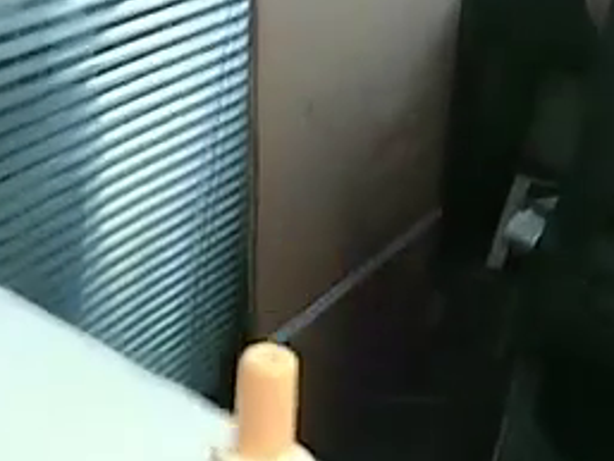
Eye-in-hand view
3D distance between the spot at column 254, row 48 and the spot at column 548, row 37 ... 1.9ft
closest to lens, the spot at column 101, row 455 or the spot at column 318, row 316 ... the spot at column 101, row 455
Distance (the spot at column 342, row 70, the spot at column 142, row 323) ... 1.2ft
